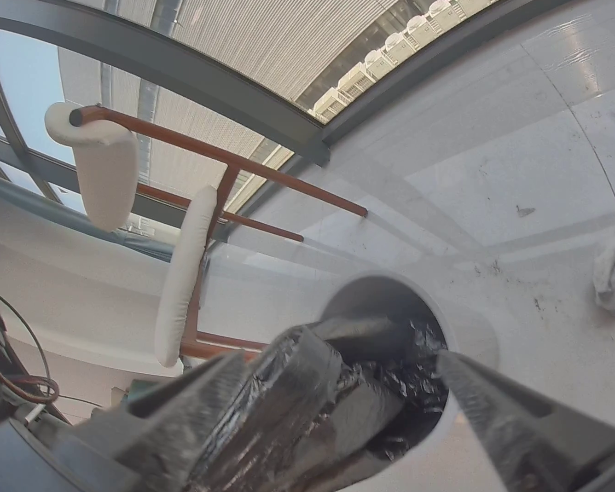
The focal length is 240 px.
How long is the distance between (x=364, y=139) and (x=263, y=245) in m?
0.705

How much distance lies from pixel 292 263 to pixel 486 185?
69.2cm

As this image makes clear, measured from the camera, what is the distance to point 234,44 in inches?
22.51

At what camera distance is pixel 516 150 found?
0.306 metres

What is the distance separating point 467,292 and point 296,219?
722mm

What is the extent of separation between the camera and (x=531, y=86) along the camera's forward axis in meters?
0.272

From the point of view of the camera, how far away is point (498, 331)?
1.005 feet

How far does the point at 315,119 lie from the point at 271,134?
0.193 meters

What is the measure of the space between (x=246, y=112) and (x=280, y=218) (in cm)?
51.3

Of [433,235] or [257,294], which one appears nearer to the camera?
[433,235]

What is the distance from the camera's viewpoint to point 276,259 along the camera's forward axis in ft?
3.364

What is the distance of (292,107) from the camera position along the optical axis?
0.800m

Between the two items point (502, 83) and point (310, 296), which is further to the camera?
point (310, 296)

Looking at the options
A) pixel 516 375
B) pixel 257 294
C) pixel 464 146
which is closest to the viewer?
pixel 516 375

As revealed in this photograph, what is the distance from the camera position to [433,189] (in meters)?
0.455

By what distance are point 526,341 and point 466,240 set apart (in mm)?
204

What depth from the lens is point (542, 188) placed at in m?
0.269

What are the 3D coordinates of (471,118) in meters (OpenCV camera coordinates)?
(0.342, -0.274, 0.392)

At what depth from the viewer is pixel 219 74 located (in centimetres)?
66.1

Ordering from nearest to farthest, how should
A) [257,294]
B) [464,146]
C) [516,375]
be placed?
[516,375] → [464,146] → [257,294]

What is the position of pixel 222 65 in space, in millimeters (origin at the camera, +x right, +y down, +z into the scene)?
(-296, -580, 649)

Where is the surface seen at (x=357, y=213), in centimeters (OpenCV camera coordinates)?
(13.2, -8.6, 62.3)
